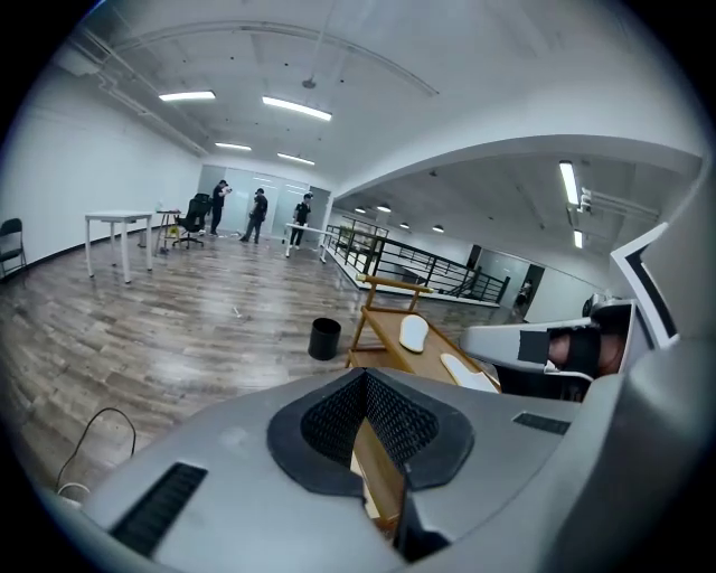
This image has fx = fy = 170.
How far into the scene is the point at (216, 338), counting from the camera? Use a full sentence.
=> Looking through the camera, the point at (216, 338) is about 1.01 metres away.
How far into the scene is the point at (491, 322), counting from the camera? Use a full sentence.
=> Looking through the camera, the point at (491, 322) is about 3.39 metres away.
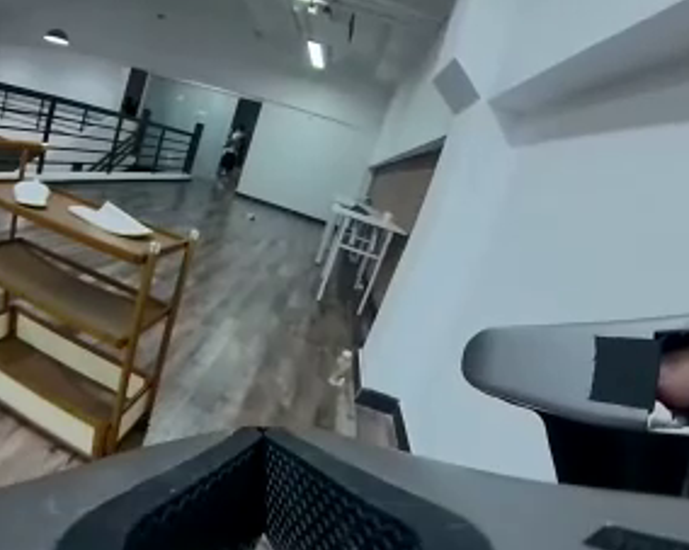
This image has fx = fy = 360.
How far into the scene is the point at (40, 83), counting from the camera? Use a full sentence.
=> Looking through the camera, the point at (40, 83) is about 4.01 metres away.
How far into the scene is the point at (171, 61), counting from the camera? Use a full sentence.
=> Looking through the camera, the point at (171, 61) is about 4.53 metres away.
